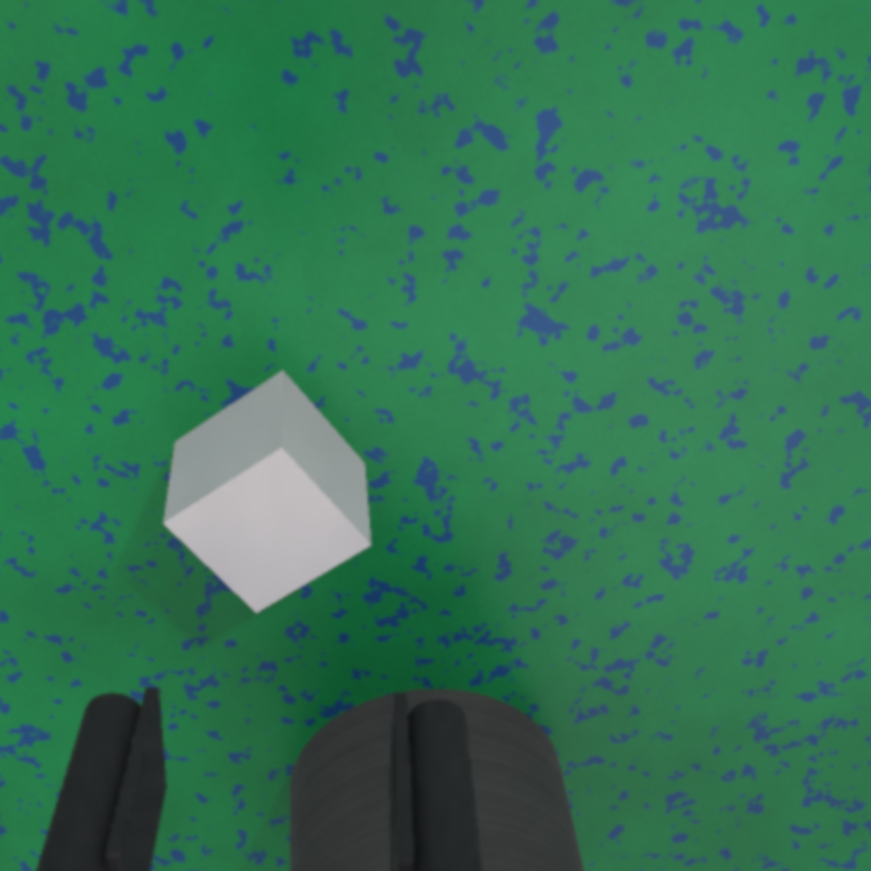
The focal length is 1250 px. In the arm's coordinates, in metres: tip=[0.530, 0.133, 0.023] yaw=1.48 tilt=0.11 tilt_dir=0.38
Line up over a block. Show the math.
Block: pixel (269, 494)
Going straight down, the gripper lands at: (281, 470)
Error right in the picture ≈ -0.002 m
Error up in the picture ≈ -0.006 m
Picture right, in the arm's axes = (cos(yaw), sin(yaw)) = (cos(1.48), sin(1.48)) = (0.091, 0.996)
Picture up, in the arm's axes = (-sin(yaw), cos(yaw)) = (-0.996, 0.091)
Move = error right × picture right + error up × picture up = -0.002 × (0.091, 0.996) + (-0.006) × (-0.996, 0.091) = (0.006, -0.003) m
New position = tip + move = (0.530, 0.133) + (0.006, -0.003) = (0.536, 0.130) m
Distance to move = √(0.006² + (-0.003)²) = 0.007 m
Lined up already (within 0.02 m)? 0.007 < 0.02, so yes
